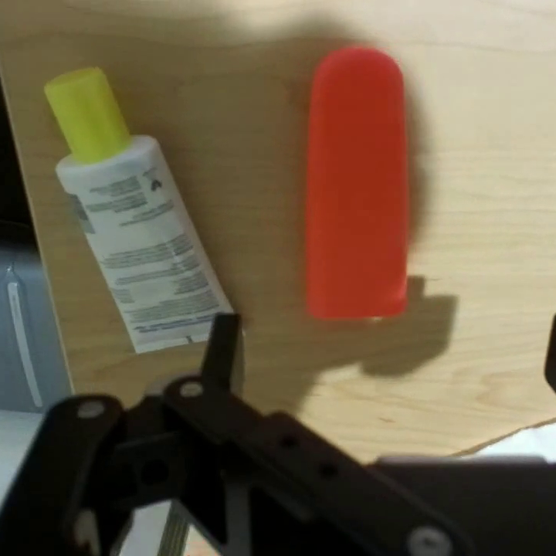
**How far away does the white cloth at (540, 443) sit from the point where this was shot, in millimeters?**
291 millimeters.

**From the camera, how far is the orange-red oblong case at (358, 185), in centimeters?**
20.2 centimeters.

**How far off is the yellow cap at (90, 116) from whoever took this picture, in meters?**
0.199 meters.

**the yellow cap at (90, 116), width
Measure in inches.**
0.8 inches.

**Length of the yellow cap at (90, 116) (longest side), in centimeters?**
3.1 centimeters.

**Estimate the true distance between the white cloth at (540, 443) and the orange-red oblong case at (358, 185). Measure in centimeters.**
18.0 centimeters.

